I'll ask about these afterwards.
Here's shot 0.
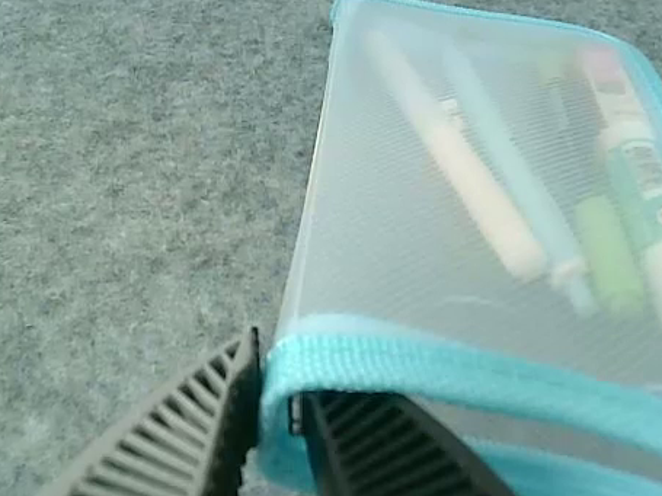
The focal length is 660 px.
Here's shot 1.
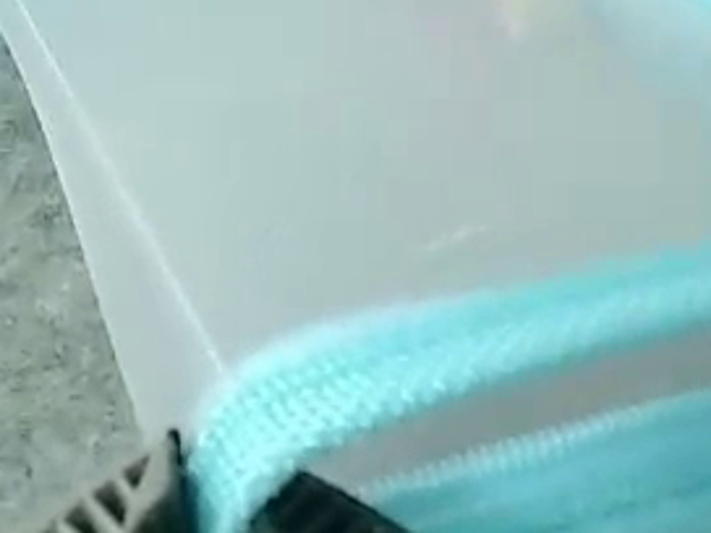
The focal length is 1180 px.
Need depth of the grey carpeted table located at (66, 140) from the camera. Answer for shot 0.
The depth is 23.8 centimeters.
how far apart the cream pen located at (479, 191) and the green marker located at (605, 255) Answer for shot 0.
I get 4.1 centimeters.
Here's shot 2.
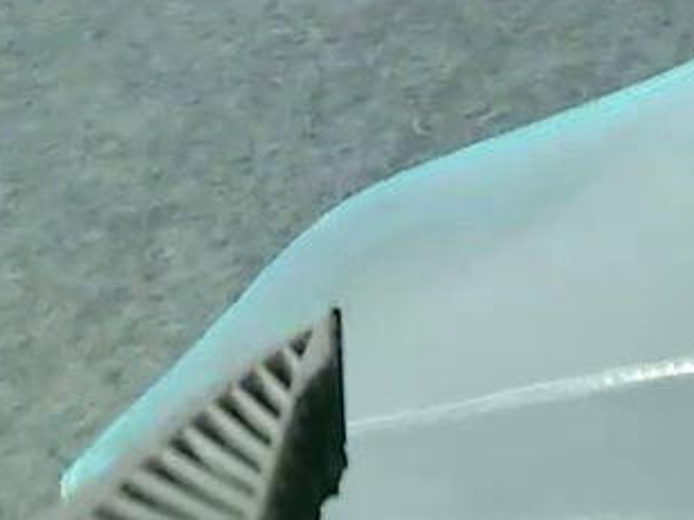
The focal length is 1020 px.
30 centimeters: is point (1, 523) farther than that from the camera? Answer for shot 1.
No
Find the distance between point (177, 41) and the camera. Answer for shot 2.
Point (177, 41) sits about 39.4 centimeters away.
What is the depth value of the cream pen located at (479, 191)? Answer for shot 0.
Its depth is about 20.1 centimeters.
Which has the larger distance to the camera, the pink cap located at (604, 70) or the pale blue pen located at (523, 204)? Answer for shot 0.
The pink cap.
